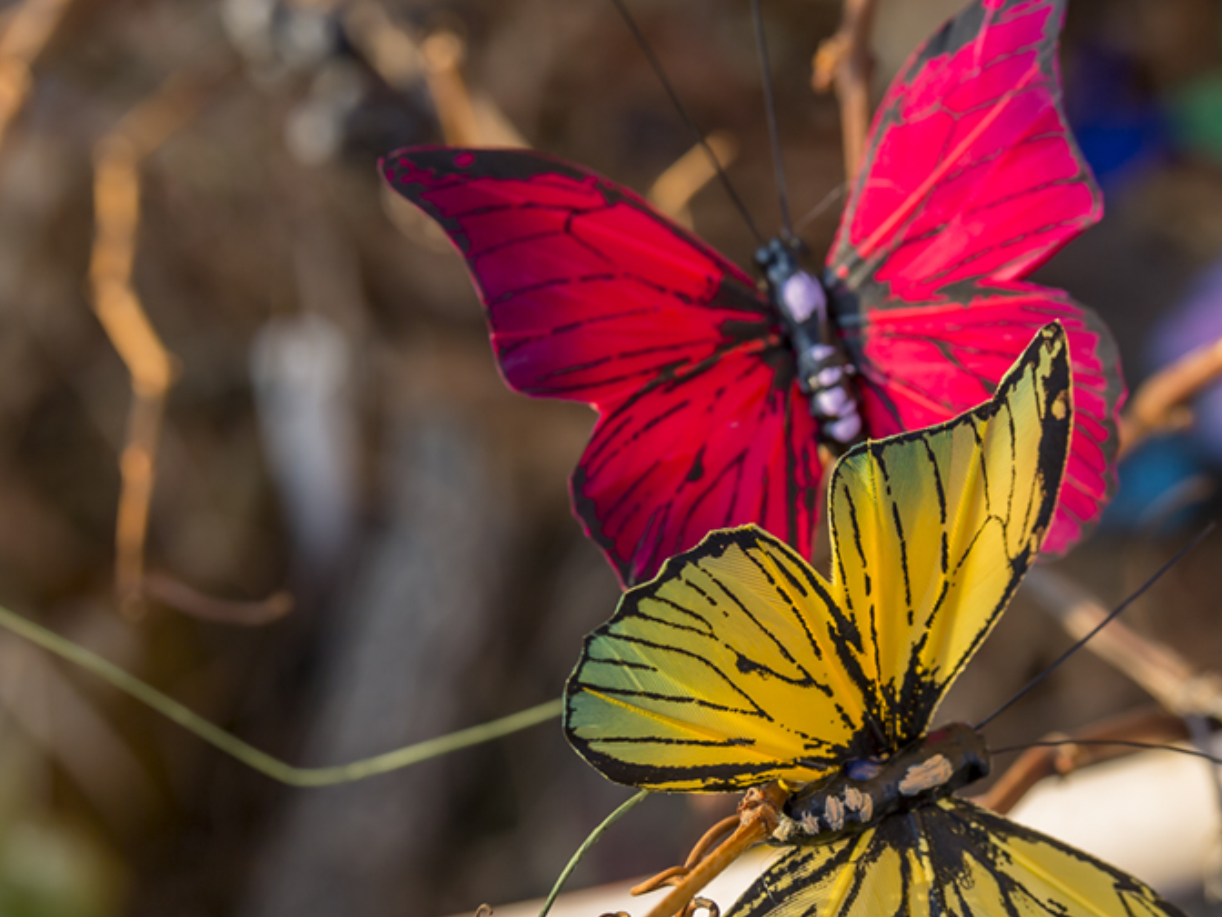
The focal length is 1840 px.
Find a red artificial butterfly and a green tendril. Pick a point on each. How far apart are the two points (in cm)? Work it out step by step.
Red artificial butterfly: pixel (795, 332), depth ≈ 18.4 cm
Green tendril: pixel (235, 743), depth ≈ 20.6 cm
Offset across the image ≈ 7.6 cm
Depth offset = 20.6 - 18.4 = 2.2 cm
Total distance = sqrt(offset across the image^2 + depth offset^2) = sqrt(7.6^2 + 2.2^2) = 7.9 cm
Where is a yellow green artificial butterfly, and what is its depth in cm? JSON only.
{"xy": [881, 799], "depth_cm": 16.0}
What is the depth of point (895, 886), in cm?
16.0
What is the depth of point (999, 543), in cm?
16.3
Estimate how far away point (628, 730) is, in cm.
15.6
